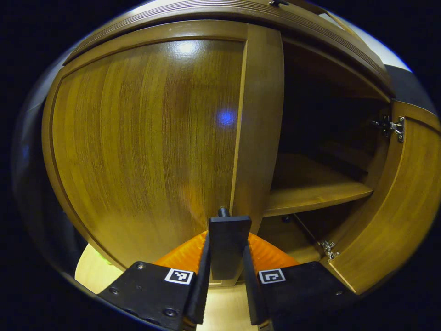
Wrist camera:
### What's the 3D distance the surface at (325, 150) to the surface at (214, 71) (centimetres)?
38.0 centimetres

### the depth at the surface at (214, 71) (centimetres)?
8.5 centimetres

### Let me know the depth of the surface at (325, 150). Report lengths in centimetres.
32.9 centimetres

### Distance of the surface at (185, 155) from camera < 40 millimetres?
no

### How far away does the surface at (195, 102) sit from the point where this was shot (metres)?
0.094 metres

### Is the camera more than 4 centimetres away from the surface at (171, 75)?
yes

